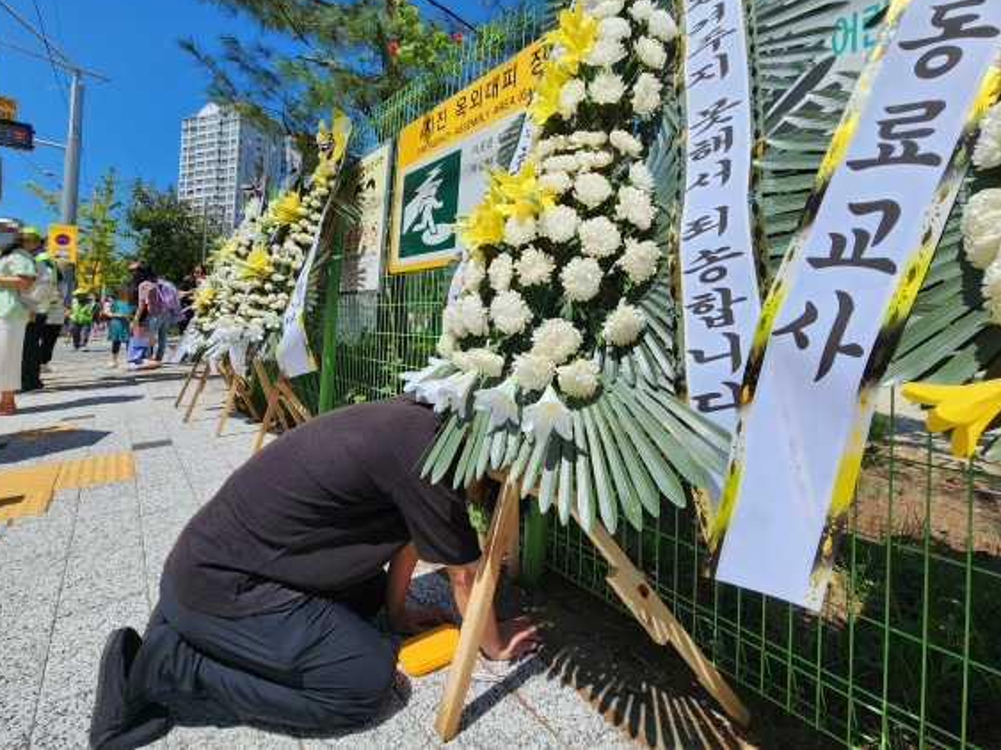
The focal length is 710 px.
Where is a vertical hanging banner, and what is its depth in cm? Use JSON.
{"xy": [296, 310], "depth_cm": 300.5}
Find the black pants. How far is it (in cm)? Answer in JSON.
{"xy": [267, 663], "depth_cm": 132.4}
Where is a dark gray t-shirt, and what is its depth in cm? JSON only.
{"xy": [320, 512], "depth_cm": 136.0}
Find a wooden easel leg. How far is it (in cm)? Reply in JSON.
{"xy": [477, 612], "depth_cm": 127.5}
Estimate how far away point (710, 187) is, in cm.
121.0
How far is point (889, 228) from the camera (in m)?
0.957
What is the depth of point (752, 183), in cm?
115.8
